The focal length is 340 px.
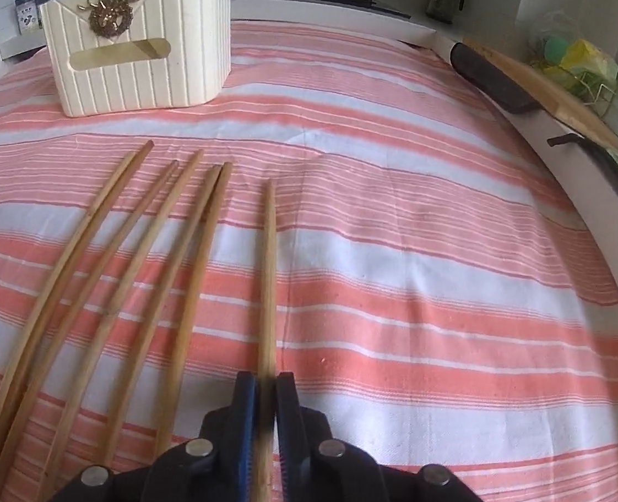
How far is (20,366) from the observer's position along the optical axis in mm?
100

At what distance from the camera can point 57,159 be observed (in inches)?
7.79

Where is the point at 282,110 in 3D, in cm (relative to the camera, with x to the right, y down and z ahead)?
(-1.9, -11.8, 26.4)

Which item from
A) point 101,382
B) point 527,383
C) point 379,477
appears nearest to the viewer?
point 379,477

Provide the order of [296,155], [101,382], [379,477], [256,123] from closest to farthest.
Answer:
[379,477]
[101,382]
[296,155]
[256,123]

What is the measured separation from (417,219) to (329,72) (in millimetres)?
235

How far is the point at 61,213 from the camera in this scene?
0.534ft

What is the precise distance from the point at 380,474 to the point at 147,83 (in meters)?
0.30

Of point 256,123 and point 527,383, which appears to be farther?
point 256,123

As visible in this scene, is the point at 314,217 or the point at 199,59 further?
the point at 199,59

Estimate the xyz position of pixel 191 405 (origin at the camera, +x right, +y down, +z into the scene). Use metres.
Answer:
(-0.042, 0.057, 0.110)

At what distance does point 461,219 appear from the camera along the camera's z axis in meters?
0.20

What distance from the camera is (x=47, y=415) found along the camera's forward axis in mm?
91

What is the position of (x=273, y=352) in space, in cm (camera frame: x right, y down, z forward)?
(-1.4, 4.0, 12.8)

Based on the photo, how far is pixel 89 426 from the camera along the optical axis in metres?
0.09

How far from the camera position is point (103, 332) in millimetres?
120

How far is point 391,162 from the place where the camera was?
237 millimetres

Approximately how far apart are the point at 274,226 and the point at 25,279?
5.42 inches

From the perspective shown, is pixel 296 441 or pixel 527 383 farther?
pixel 527 383

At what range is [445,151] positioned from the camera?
26.8cm

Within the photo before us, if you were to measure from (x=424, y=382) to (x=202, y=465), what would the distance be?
10.0 cm

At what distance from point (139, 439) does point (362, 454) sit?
0.268 feet

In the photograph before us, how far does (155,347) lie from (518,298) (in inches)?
7.54
